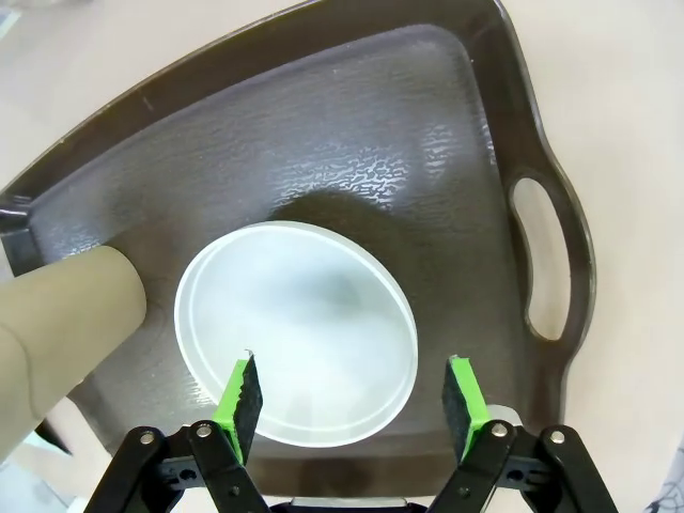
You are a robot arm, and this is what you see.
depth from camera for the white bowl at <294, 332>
The depth is 21.5 cm.
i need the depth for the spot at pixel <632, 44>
That's 13.4 cm.
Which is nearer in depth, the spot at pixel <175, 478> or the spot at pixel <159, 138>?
Pretty sure it's the spot at pixel <175, 478>.
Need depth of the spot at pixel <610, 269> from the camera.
That's 17.8 cm.
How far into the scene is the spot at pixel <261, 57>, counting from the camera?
16.5 cm or so.
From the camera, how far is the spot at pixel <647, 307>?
Approximately 17.9 cm.
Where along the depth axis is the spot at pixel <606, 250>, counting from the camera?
It's about 17.5 cm away.
